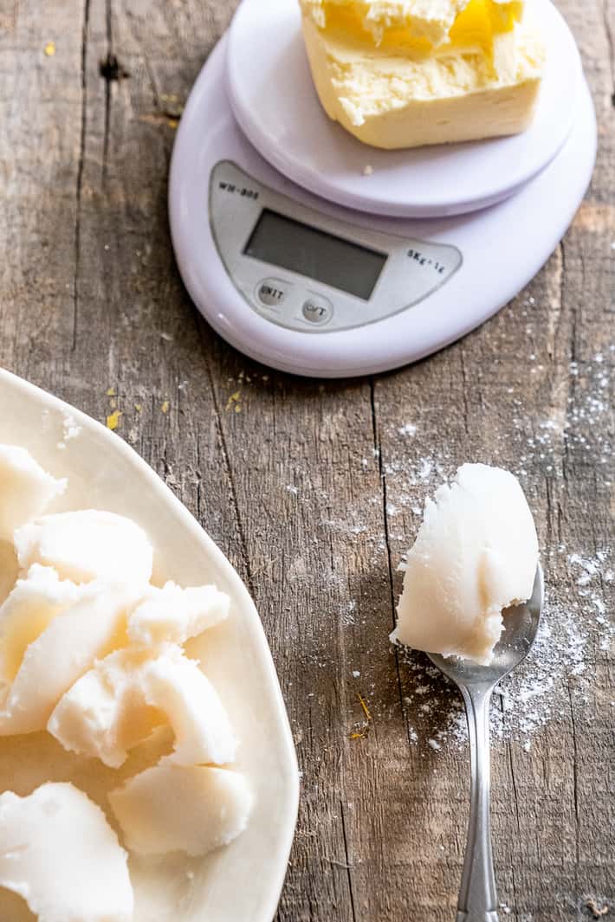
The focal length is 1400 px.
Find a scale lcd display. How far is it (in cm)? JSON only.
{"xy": [315, 254], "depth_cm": 47.5}
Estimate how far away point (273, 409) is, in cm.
47.0
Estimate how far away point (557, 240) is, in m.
0.484
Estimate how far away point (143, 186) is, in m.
0.501
